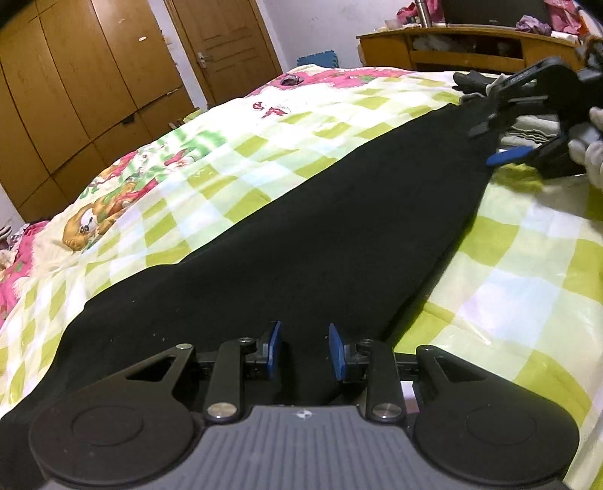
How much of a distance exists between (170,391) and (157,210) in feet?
1.481

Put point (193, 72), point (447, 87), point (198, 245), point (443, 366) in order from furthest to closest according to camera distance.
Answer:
1. point (193, 72)
2. point (447, 87)
3. point (198, 245)
4. point (443, 366)

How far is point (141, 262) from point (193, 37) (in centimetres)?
285.2

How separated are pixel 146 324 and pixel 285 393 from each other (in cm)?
11.4

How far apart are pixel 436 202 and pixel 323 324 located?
0.461 ft

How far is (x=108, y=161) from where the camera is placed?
5.578 feet

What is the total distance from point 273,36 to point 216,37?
0.653 meters

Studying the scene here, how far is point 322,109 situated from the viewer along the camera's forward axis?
1.700 feet

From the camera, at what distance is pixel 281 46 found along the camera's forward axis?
244.0 centimetres

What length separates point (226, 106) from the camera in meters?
0.930

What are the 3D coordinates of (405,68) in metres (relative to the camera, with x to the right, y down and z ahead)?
(0.566, -1.034, 1.178)

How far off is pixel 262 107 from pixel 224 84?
2238mm

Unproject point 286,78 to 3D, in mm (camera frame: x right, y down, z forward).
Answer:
(-72, -844, 1107)

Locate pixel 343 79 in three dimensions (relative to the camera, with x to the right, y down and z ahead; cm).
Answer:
(13.9, -59.9, 78.6)

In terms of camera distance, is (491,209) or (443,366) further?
(491,209)

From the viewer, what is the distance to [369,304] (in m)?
0.157

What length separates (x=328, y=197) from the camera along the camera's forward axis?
0.225 m

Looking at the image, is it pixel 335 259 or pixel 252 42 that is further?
pixel 252 42

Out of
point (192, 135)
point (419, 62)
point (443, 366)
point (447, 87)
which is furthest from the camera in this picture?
point (419, 62)

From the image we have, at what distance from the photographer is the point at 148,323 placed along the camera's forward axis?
17.4 cm

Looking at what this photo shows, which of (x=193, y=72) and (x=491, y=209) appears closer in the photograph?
(x=491, y=209)

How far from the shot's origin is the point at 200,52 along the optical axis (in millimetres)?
2054

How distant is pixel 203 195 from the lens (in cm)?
40.0
